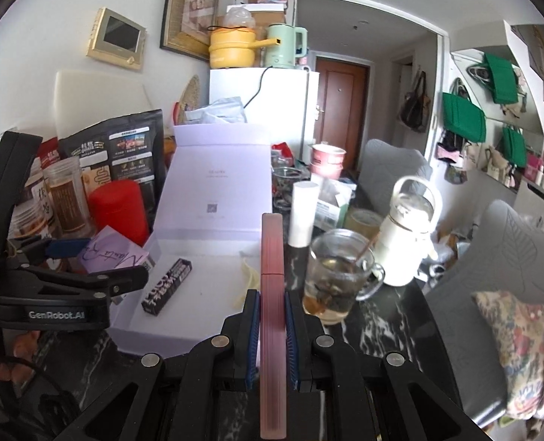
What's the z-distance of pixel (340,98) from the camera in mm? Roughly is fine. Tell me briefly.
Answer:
Pixel (340,98) sits about 3350 mm away.
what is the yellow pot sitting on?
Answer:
it's on top of the white fridge-like cabinet at the back.
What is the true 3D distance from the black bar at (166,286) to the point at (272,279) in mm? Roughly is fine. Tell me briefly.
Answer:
I'd say 264 mm.
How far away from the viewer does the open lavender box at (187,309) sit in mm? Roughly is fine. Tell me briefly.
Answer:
Roughly 305 mm from the viewpoint.
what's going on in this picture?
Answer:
a gripper is over a cluttered dark, shiny table with an open pale box, jars, a glass mug and a white pitcher, with chairs and a doorway behind.
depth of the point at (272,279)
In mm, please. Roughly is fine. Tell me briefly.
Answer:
Looks like 119 mm.
